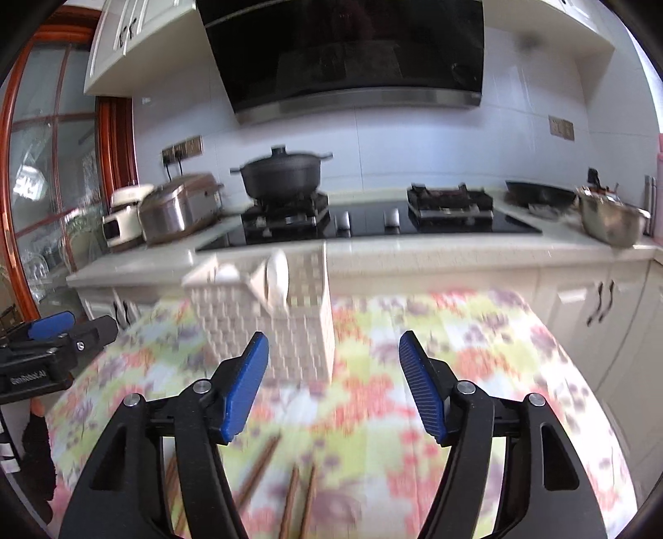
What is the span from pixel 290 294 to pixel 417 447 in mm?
229

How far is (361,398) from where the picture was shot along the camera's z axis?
0.846 ft

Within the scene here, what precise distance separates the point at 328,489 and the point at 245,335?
17.7 cm

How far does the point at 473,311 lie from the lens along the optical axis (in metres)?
0.38

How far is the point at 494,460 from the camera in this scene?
0.494 ft

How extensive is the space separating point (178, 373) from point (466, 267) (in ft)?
1.61

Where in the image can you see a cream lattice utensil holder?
(272, 318)

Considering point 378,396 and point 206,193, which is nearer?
point 378,396

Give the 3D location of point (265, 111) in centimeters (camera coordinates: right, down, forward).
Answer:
(-24.2, -58.3, 76.2)

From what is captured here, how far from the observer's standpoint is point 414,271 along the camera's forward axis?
16.56 inches

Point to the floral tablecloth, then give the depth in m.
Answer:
(456, 352), 0.301 m

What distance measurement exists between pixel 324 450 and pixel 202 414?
190 mm

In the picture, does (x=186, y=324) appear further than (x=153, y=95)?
No

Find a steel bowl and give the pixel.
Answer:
(610, 219)

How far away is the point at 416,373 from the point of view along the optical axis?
8.8cm

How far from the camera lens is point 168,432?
57 millimetres

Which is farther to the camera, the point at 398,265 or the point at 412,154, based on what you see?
the point at 412,154

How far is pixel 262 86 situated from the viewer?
2.214 feet

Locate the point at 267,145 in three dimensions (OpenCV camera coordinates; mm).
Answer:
(-264, -511, 908)

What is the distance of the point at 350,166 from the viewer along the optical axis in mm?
908
